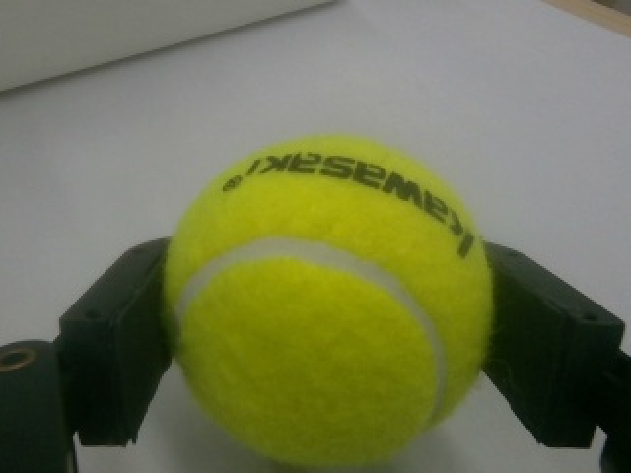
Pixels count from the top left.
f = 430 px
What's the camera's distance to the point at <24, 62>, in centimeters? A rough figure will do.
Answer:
19 centimeters
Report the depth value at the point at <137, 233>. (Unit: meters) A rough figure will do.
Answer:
0.15 meters
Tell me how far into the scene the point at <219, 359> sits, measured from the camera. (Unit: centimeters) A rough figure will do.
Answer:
6 centimeters
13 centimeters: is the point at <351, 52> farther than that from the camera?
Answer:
Yep
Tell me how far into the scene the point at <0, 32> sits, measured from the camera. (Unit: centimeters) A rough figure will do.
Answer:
17 centimeters
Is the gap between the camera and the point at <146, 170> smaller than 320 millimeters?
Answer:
Yep
